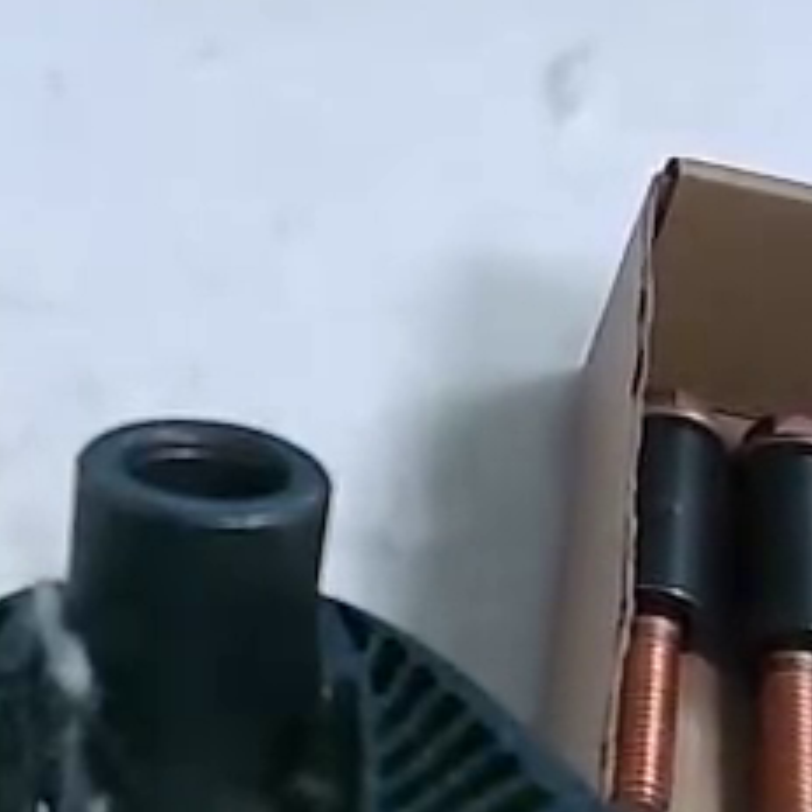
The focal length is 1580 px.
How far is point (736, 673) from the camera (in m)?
0.244
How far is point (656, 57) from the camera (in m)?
0.358
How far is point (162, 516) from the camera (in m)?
0.120
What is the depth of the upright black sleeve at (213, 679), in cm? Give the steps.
Real size ~ 2.2 cm
Endpoints: (51, 694), (323, 670)
Size in the image = sqrt((323 - 51)**2 + (694 - 670)**2) = 273 px
Depth = focal length * real size / size in the image = 1580 * 2.2 / 273 = 12.7 cm
